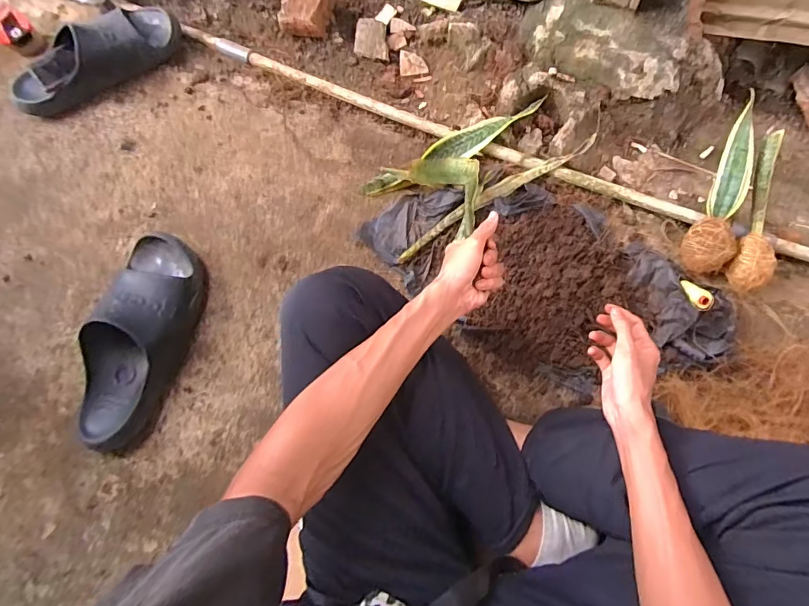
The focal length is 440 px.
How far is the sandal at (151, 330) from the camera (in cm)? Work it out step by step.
Edge pixels: (183, 242), (85, 443)
Real size ~ 33.1 cm
Apparent size = sqrt((183 - 85)**2 + (443 - 242)**2) = 224 px
Depth = focal length * real size / apparent size = 440 * 33.1 / 224 = 65.0 cm
